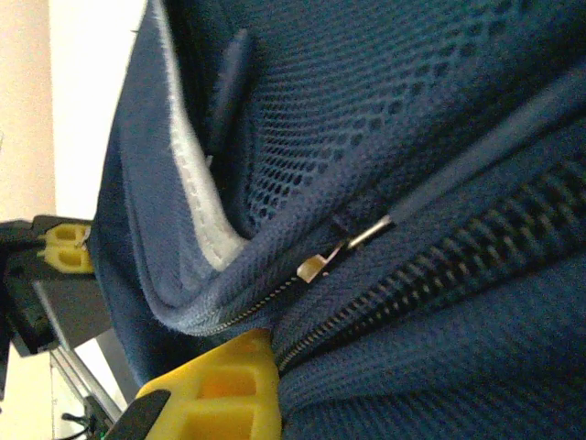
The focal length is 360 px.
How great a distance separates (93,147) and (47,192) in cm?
25.4

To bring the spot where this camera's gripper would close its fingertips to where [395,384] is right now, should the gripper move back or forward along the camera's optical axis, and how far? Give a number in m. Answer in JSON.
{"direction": "back", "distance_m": 0.038}

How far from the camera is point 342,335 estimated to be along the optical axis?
7.0cm

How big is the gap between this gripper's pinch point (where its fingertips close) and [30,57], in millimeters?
725

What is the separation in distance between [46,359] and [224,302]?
84.2 cm

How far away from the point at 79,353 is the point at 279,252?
65.6 centimetres

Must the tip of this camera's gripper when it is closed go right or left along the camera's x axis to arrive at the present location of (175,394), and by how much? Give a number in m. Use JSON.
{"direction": "left", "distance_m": 0.021}

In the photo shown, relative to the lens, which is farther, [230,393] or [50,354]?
[50,354]

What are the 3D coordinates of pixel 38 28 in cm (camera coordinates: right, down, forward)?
(-41.8, -31.6, 59.0)

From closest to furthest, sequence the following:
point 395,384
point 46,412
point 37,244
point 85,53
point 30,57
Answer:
1. point 395,384
2. point 37,244
3. point 85,53
4. point 30,57
5. point 46,412

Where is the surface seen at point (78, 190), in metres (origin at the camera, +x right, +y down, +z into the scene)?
(-0.314, -0.044, 0.526)

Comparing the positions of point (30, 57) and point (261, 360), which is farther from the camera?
point (30, 57)

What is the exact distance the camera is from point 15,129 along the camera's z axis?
59.5 centimetres

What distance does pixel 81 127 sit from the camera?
1.620ft

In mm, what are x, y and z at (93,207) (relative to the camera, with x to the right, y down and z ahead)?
(-269, -17, 488)

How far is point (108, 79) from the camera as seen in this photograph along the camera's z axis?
0.420m

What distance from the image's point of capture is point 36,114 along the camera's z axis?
24.03 inches

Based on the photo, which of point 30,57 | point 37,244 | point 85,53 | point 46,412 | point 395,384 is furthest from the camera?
point 46,412

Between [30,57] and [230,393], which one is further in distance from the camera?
[30,57]

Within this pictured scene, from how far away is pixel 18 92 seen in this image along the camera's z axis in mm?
588

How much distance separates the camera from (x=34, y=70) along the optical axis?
59.6 centimetres

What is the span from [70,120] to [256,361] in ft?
1.906

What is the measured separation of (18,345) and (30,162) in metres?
0.554

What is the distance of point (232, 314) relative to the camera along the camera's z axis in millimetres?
82

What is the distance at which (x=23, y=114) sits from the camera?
0.598 metres

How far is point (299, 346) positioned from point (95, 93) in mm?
489

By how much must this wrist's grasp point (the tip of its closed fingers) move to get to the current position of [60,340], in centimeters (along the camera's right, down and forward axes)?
(-12.8, 3.3, 10.2)
